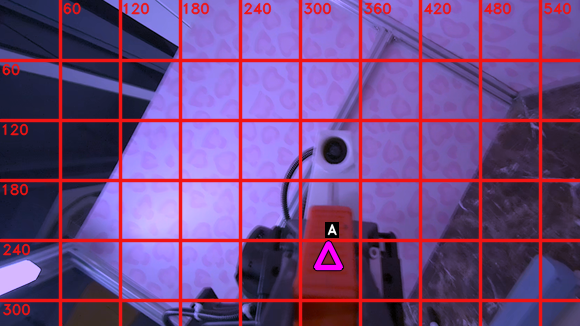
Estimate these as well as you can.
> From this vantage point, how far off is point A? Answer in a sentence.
From the viewpoint of this photo, point A is 81 mm away.
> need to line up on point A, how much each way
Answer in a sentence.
Getting the TCP in line with point A takes 2 mm to the right and 17 mm up.
